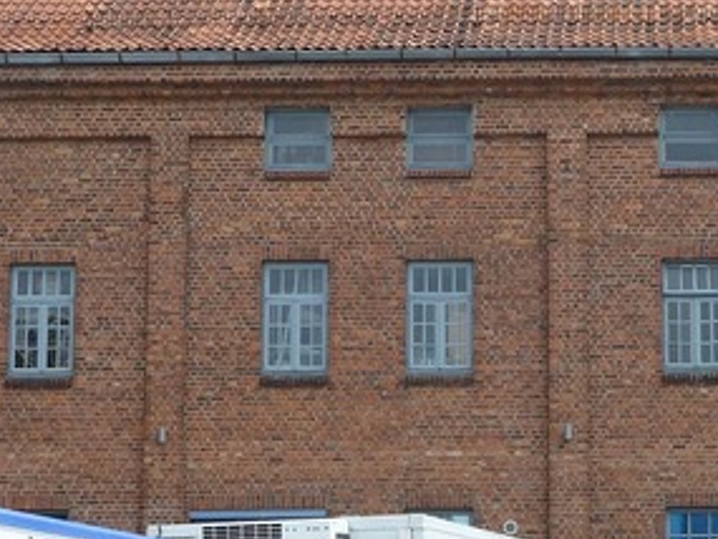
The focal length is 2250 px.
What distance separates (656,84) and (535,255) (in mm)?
3046

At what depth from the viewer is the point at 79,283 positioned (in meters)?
32.8

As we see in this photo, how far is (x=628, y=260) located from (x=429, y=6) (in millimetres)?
5074

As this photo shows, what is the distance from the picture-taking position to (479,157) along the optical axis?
1283 inches

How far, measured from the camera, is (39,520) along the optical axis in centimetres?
1194

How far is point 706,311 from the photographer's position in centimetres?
3180

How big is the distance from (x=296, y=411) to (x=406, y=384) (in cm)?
163

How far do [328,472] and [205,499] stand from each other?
1.78 metres

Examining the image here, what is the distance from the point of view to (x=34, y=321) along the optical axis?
108 ft

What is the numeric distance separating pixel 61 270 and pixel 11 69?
3.02 metres

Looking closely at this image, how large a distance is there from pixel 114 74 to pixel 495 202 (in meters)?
5.83

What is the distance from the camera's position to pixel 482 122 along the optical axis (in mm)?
32564

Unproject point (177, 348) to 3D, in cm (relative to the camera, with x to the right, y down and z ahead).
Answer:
(-257, 113, 3235)

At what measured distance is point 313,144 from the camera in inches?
1298

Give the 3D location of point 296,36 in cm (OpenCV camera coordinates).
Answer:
(-91, -341, 3326)

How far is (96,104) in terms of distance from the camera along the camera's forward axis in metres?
33.2

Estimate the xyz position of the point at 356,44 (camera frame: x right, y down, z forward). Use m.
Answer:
(-0.03, -3.28, 32.96)

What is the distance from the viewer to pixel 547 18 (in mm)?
33280
